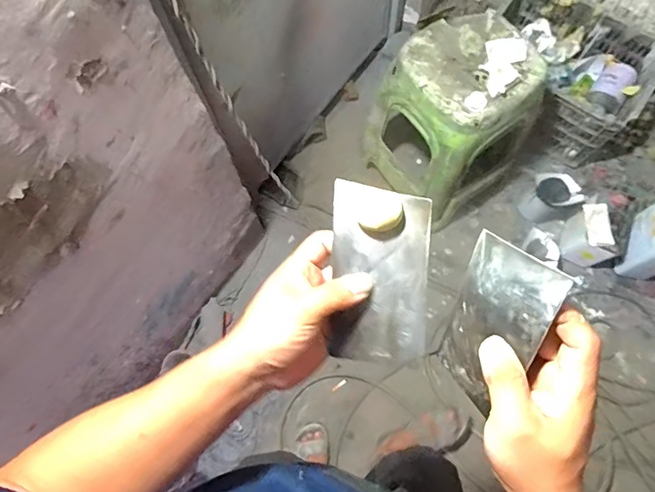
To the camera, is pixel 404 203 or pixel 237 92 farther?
pixel 237 92

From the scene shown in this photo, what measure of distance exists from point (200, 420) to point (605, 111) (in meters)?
1.508

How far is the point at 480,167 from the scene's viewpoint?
5.022 ft

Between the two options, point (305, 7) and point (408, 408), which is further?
point (408, 408)

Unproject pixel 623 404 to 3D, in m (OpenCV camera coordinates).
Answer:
(0.850, 0.455, 1.351)

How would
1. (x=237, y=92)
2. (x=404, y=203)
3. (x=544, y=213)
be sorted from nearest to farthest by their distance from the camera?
(x=404, y=203) → (x=237, y=92) → (x=544, y=213)

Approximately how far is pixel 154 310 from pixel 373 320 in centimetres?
88.8

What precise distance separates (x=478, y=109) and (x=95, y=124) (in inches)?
30.42

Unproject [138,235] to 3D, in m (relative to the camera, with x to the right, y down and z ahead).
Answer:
(-0.346, -0.019, 0.860)

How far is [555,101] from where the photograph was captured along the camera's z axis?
1.345 m

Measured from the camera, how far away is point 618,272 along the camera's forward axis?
142.4cm

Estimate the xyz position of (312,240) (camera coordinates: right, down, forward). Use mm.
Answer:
(-12, -5, 374)

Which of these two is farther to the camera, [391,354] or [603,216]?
[603,216]

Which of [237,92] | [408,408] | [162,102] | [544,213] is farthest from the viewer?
[544,213]

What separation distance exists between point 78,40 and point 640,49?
1.569 metres

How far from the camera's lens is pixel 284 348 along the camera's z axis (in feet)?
1.086

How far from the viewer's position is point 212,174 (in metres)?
0.964

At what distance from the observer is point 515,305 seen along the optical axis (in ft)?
0.999

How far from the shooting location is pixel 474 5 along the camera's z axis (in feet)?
5.311

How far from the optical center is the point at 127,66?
605 mm

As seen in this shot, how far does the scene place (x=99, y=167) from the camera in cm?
65.9

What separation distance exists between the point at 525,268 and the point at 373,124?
1174mm

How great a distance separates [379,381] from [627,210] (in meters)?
0.875
